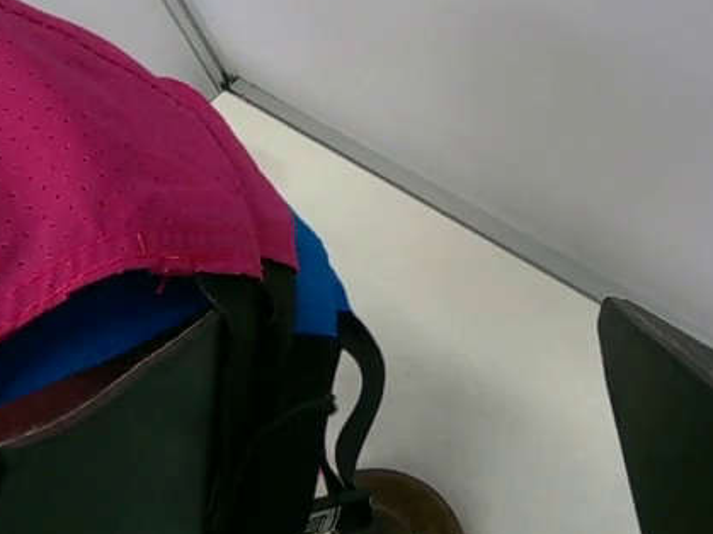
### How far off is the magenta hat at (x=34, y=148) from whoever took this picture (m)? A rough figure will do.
I'd say 0.14 m.

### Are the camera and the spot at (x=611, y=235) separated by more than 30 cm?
yes

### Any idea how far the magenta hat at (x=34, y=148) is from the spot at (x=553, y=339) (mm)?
That's roughly 493 mm.

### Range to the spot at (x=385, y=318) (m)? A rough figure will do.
Somewhere near 0.63 m.

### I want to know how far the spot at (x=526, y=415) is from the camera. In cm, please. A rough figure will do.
That's 53 cm.

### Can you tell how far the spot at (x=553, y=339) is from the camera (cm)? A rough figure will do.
56 cm.

